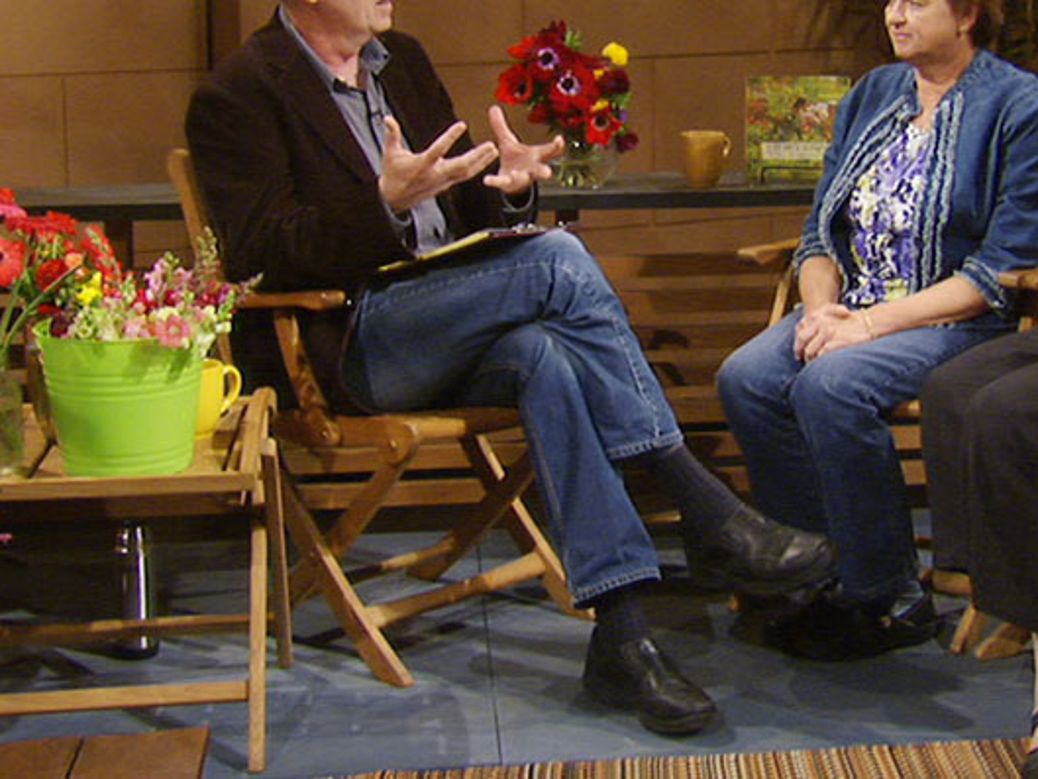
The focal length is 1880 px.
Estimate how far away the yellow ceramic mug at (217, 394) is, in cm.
336.9
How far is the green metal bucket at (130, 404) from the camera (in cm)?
309.2
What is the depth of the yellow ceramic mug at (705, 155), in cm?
435.5
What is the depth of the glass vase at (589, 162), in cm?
431.2
